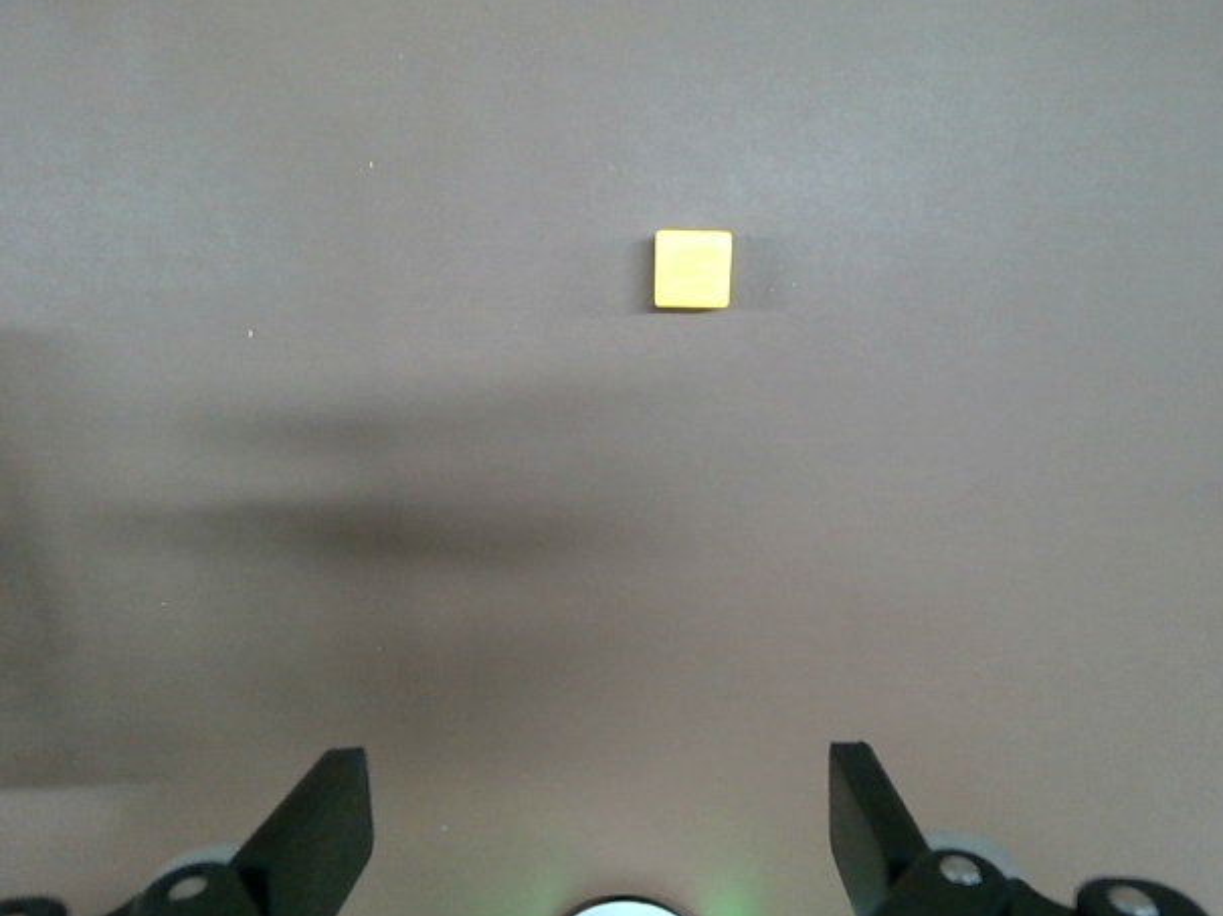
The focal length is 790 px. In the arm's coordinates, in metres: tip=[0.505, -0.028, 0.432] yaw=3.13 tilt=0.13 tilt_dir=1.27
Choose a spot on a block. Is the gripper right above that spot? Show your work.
Block: pixel (692, 267)
Spot straight below the gripper: (652, 412)
Offset right in the picture ≈ 0.030 m
Offset up in the picture ≈ 0.105 m
Picture right, in the arm's axes = (cos(yaw), sin(yaw)) = (cos(3.13), sin(3.13)) = (-1.000, 0.012)
Picture up, in the arm's axes = (-sin(yaw), cos(yaw)) = (-0.012, -1.000)
Move = offset right × picture right + offset up × picture up = 0.030 × (-1.000, 0.012) + 0.105 × (-0.012, -1.000) = (-0.031, -0.105) m
New position = tip + move = (0.505, -0.028) + (-0.031, -0.105) = (0.474, -0.133) m
Distance to move = √((-0.031)² + (-0.105)²) = 0.109 m
Lined up (within 0.02 m)? 0.109 ≥ 0.02, so no
